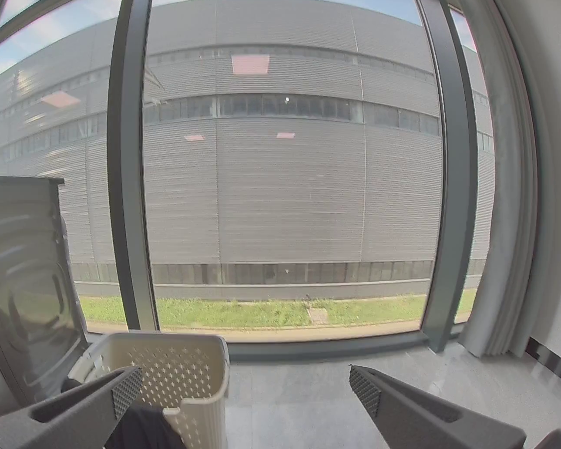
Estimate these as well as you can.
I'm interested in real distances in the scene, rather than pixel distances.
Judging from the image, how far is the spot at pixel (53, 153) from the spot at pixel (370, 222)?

Straight line: 152.0cm.

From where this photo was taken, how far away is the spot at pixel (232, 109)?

Estimated at 85.3cm.

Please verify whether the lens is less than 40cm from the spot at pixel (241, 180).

No

